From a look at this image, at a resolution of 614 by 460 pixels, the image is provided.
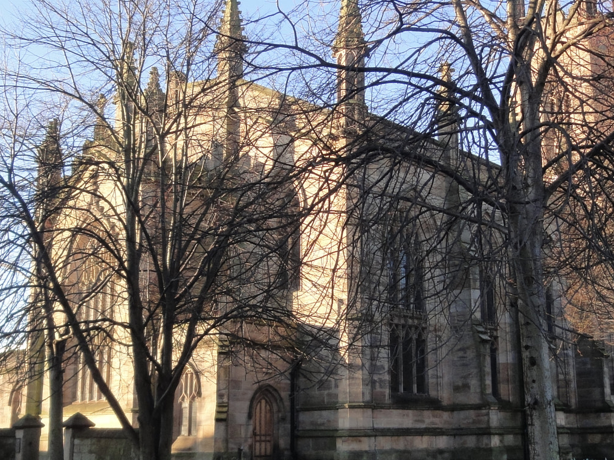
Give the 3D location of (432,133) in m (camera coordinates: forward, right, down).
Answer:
(8.48, 1.31, -1.01)

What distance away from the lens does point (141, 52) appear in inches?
627

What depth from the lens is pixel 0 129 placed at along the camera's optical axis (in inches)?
640

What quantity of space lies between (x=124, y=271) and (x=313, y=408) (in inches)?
448

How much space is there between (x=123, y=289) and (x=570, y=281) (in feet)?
33.0

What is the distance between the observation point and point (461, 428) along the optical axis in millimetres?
26056

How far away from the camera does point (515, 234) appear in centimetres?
764

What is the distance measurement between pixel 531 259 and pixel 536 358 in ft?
3.92

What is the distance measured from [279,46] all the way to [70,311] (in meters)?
7.97

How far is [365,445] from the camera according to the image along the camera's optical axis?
2376cm

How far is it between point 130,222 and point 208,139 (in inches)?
108

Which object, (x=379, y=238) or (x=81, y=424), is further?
(x=81, y=424)

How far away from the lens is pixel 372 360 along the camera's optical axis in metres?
11.3

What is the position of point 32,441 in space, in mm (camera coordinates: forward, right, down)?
(21635, -7173, 5558)

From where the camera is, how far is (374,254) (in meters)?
9.11

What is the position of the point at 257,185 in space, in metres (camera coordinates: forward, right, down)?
(7.96, -0.48, -0.43)

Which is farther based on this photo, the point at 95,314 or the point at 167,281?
the point at 95,314

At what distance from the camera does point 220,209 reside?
12.3 metres

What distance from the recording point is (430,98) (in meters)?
8.61

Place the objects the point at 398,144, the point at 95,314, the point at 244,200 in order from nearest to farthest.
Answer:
the point at 398,144 < the point at 244,200 < the point at 95,314

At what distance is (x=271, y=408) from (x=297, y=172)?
1788 centimetres

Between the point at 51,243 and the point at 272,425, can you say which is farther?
the point at 272,425

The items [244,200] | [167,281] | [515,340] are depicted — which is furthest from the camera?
[515,340]
